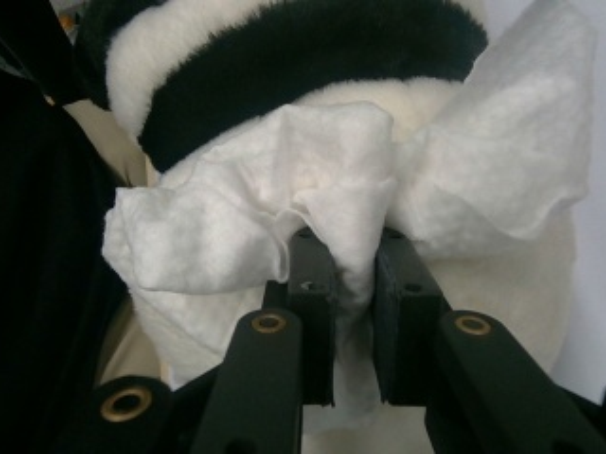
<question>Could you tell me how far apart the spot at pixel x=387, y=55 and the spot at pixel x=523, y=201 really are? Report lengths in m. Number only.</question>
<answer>0.054</answer>
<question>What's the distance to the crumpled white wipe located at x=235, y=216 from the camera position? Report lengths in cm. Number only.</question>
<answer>9.2</answer>
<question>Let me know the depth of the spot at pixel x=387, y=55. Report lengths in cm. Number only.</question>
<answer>11.2</answer>
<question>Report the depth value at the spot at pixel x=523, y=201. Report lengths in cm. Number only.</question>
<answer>8.8</answer>
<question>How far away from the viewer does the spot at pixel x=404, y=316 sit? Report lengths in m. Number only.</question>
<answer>0.071</answer>
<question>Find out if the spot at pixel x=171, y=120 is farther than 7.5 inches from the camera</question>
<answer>No</answer>
